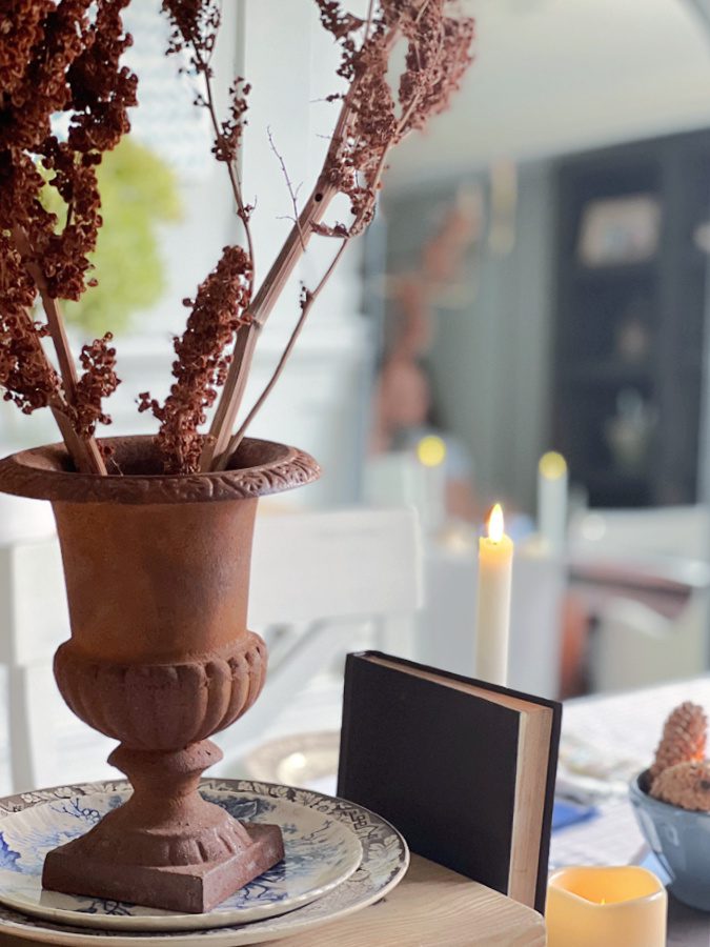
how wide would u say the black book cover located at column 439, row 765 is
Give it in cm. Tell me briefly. I'd say 11.6 cm.
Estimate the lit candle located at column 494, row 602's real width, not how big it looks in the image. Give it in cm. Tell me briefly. Approximately 2.1 cm.
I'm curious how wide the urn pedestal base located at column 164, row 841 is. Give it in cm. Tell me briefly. Just about 9.2 cm.
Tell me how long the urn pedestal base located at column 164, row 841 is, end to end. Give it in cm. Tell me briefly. Estimated 13.5 cm.
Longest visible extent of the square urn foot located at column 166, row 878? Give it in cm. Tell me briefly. About 13.7 cm.
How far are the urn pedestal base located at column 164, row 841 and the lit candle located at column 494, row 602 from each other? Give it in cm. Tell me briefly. Somewhere around 30.5 cm.
